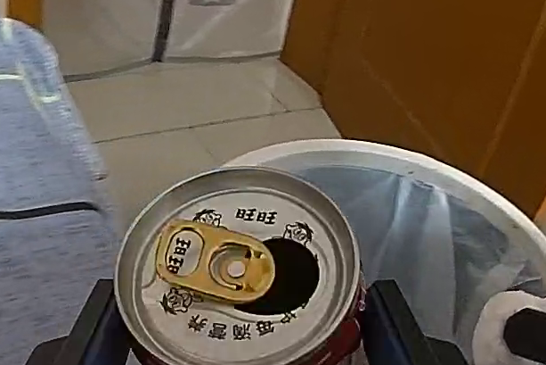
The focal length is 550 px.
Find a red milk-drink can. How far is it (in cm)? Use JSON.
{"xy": [238, 270], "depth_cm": 10.5}
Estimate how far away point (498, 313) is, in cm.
19.3
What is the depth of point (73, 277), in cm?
24.5
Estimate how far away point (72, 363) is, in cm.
8.5
